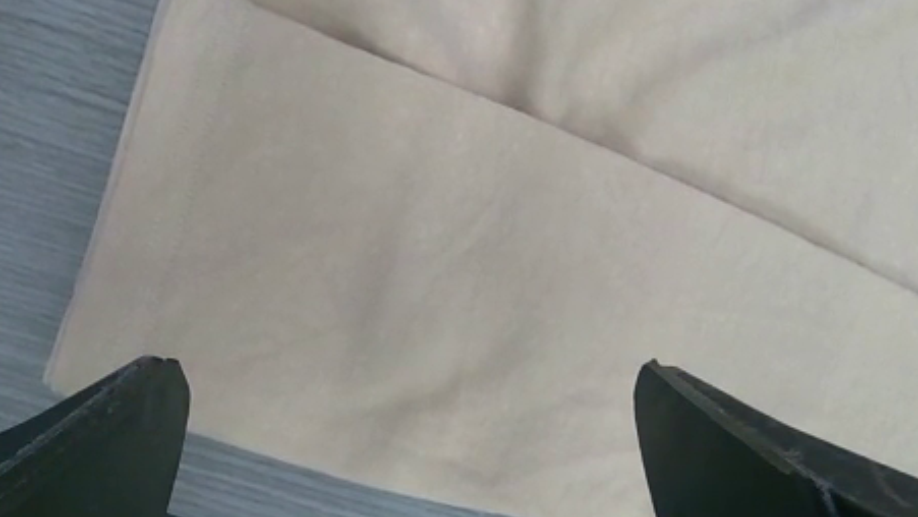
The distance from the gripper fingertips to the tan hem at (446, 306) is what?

Straight-line range from the fingertips to the tan hem at (446, 306): 107 mm.

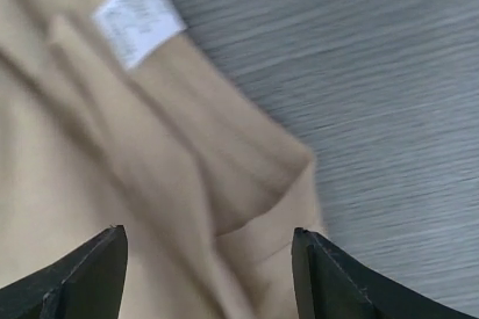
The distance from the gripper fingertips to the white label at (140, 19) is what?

Straight-line range from the fingertips to the white label at (140, 19): 100 mm.

